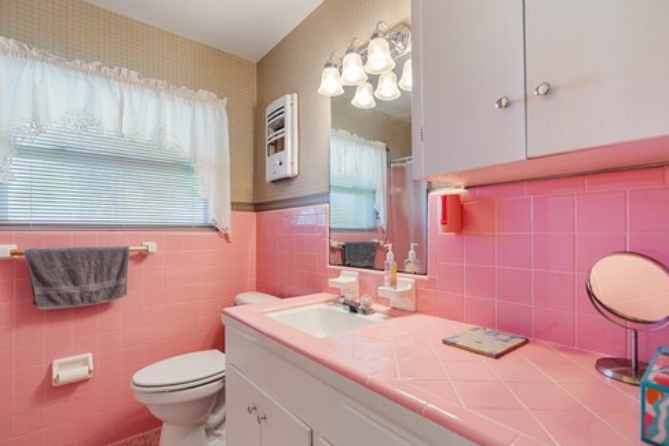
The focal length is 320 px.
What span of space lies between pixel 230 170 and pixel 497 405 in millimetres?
2113

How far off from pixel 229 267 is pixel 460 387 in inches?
74.0

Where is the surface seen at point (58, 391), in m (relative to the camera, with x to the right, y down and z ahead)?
(-1.42, 0.88, 1.69)

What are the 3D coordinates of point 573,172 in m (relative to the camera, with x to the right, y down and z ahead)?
(0.66, -0.14, 0.87)

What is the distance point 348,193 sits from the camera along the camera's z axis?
5.42 ft

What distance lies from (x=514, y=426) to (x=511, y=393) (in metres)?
0.13

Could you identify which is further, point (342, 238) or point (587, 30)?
point (342, 238)

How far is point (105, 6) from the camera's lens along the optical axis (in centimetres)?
190

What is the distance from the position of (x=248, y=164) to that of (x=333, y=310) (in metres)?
1.40

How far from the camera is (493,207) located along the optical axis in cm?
105

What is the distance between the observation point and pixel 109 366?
1.81 meters

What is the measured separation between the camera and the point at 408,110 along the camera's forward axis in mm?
1313

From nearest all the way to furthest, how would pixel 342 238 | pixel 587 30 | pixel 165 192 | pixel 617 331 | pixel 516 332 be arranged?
pixel 587 30 < pixel 617 331 < pixel 516 332 < pixel 342 238 < pixel 165 192

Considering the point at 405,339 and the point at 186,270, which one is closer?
the point at 405,339

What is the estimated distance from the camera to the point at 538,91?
2.25ft

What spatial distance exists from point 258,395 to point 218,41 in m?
2.14

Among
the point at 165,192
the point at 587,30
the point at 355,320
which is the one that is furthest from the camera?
the point at 165,192

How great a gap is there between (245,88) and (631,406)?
8.31 feet

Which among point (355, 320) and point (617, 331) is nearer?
point (617, 331)

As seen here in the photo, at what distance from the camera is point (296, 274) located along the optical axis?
6.47ft

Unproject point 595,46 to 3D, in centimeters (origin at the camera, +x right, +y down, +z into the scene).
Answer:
(50, -34, 62)

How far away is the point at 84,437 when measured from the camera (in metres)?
1.73

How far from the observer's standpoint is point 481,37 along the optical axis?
31.9 inches
